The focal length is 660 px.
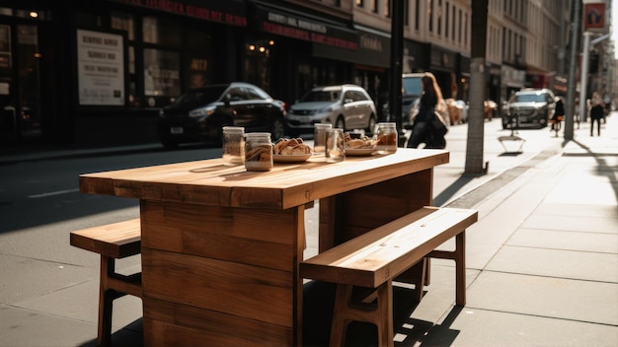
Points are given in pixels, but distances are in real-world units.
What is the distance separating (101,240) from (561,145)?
1833 centimetres

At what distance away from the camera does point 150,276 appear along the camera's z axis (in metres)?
3.29

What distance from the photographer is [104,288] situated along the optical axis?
362cm

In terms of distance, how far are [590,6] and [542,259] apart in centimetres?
2557

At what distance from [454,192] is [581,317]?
17.3 ft

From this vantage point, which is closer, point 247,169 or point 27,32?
point 247,169

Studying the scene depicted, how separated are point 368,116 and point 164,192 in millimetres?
21453

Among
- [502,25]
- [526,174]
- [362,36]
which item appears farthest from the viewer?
[502,25]

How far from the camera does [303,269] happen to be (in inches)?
115

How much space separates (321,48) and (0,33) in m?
14.4

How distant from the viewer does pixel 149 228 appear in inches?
128

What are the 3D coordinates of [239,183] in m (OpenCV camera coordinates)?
(-0.30, 0.04, 2.83)

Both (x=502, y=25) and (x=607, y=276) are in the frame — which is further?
(x=502, y=25)

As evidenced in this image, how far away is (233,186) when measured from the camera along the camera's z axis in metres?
2.75

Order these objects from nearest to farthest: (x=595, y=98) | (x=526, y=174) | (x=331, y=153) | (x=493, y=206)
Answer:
(x=331, y=153)
(x=493, y=206)
(x=526, y=174)
(x=595, y=98)

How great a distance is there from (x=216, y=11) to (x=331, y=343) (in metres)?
19.1

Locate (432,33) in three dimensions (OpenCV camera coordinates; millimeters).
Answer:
(8080, -9174, 43125)

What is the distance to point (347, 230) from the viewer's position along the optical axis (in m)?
4.87

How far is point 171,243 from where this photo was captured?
3.20 metres

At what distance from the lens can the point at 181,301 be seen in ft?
10.5

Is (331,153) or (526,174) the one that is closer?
(331,153)

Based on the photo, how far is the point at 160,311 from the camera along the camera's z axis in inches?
129

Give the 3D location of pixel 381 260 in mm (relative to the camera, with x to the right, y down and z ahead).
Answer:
(326, 393, 2975)
